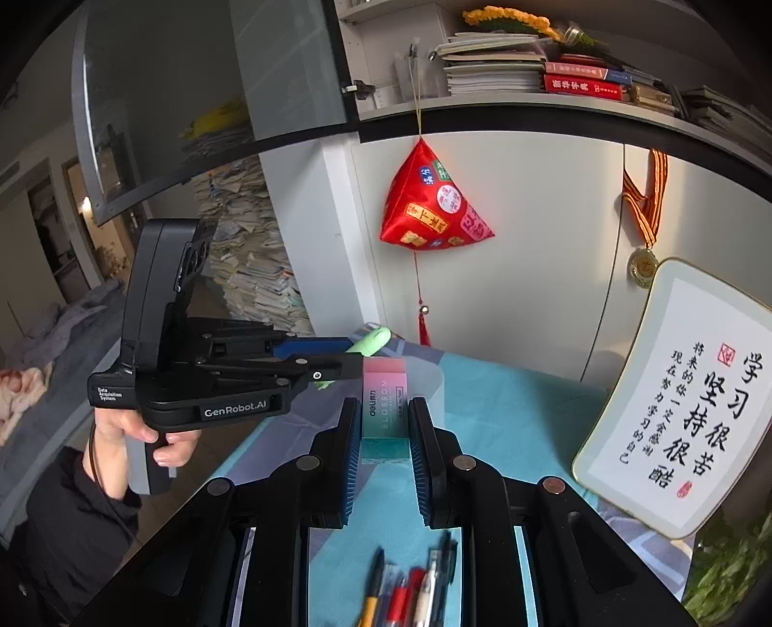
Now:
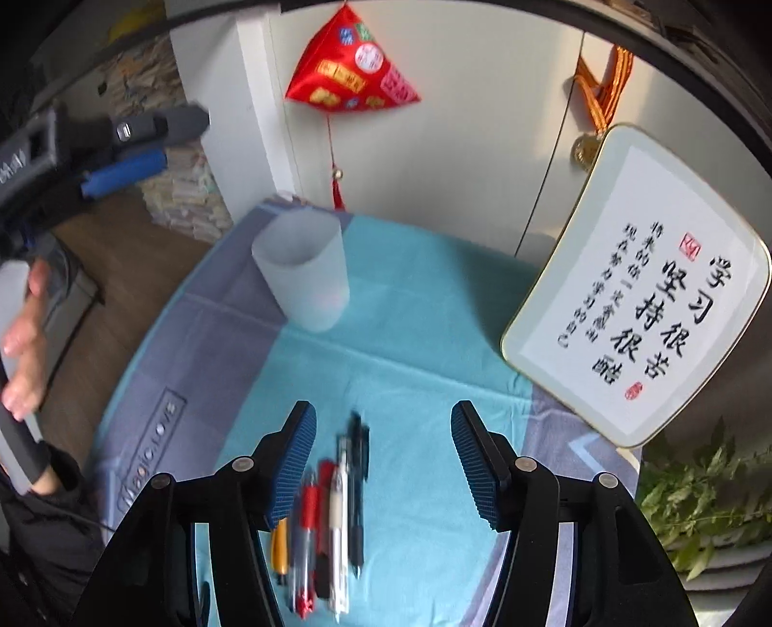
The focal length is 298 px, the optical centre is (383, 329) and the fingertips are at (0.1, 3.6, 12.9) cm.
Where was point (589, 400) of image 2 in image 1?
[647, 504]
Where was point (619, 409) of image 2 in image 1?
[672, 507]
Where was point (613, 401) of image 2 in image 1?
[667, 501]
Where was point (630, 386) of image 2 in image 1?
[681, 486]
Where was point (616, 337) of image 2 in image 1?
[668, 448]
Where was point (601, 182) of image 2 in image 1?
[653, 318]
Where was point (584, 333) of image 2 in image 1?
[641, 449]
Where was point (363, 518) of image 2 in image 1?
[444, 614]
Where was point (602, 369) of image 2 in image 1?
[657, 476]
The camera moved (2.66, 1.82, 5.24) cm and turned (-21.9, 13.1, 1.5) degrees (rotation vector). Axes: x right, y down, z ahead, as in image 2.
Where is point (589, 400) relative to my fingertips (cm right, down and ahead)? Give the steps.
In image 1: (647, 504)
Lens distortion: too large to triangulate
Depth by eye: about 22.1 cm
Right of the camera: about 19.0 cm
Down from the camera: about 6.5 cm
Offset = (right, down, depth) - fingertips = (19.0, 6.5, 22.1) - (0.1, 3.6, 12.9) = (18.9, 2.9, 9.2) cm
If I closed now, would that point be between the fingertips? no
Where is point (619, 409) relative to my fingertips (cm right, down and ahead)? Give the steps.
In image 1: (672, 507)
Lens distortion: too large to triangulate
Depth by eye: about 20.3 cm
Right of the camera: about 21.8 cm
Down from the camera: about 7.4 cm
Offset = (right, down, depth) - fingertips = (21.8, 7.4, 20.3) - (0.1, 3.6, 12.9) = (21.7, 3.8, 7.4) cm
If I closed now, would that point be between the fingertips? no
